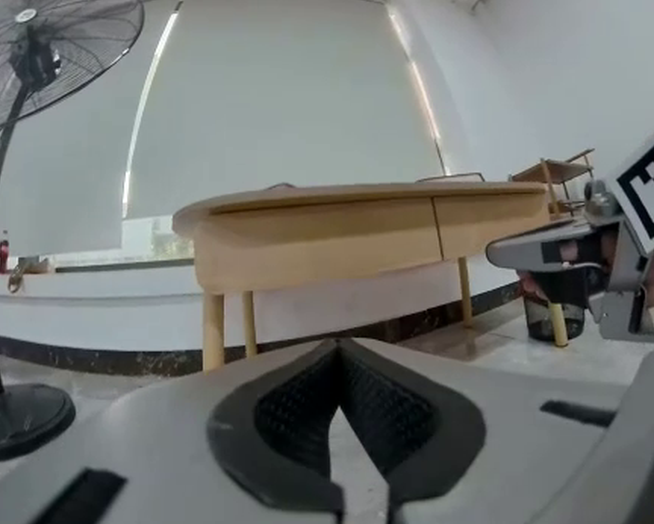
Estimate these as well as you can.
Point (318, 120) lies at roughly 106.9 centimeters from the camera.
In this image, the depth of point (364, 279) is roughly 85.8 centimeters.
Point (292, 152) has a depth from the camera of 103.3 centimeters.
